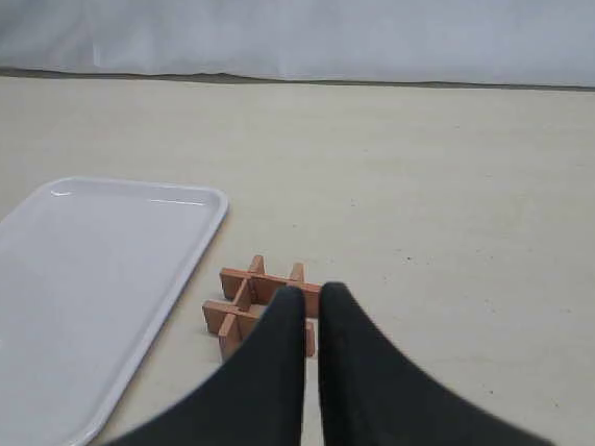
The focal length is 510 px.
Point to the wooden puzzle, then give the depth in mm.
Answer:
(253, 292), 357 mm

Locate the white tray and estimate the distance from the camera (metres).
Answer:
(73, 285), 0.389 metres

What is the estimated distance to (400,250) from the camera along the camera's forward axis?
400mm

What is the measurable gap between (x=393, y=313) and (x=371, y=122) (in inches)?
11.06

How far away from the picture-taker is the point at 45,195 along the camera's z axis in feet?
1.591

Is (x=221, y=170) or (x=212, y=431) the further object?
(x=221, y=170)

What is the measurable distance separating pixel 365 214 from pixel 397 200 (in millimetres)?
35

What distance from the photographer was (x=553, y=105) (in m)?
0.580

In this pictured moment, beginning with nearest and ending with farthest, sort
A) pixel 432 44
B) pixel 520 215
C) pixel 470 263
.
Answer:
1. pixel 470 263
2. pixel 520 215
3. pixel 432 44

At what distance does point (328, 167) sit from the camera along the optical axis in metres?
0.503

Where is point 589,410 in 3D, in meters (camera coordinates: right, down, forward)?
(0.160, 0.103, 0.291)

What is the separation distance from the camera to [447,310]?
13.82 inches

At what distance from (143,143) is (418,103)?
1.047 ft

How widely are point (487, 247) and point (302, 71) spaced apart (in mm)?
363

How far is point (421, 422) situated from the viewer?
0.207 feet

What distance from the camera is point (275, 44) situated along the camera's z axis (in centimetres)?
64.3

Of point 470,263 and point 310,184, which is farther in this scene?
point 310,184

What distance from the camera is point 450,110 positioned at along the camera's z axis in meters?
0.584

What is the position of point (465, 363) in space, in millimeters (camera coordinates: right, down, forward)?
(101, 85, 318)
